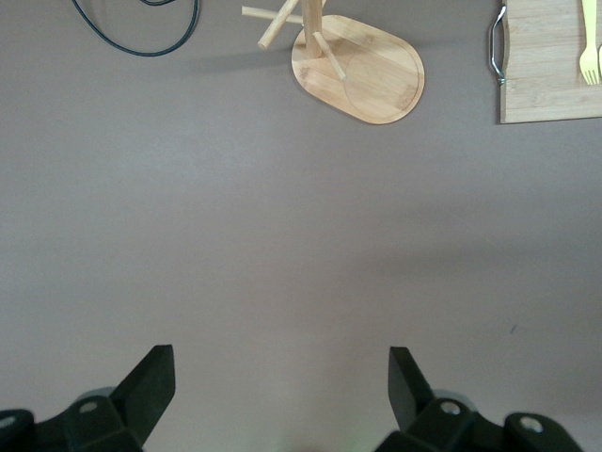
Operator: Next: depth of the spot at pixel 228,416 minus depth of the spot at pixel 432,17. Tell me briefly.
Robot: 12.3 cm.
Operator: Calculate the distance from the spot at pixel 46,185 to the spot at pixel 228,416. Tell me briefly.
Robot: Around 54.1 cm, point to point.
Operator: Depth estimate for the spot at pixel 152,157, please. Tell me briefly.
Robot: Close to 62.7 cm.
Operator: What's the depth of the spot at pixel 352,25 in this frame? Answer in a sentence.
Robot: The spot at pixel 352,25 sits about 57.2 cm away.
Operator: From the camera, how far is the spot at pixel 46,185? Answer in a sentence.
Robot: I'd say 64.2 cm.
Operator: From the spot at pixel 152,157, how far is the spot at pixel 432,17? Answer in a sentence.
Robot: It's about 51.4 cm.
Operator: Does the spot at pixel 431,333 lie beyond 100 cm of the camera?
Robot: No
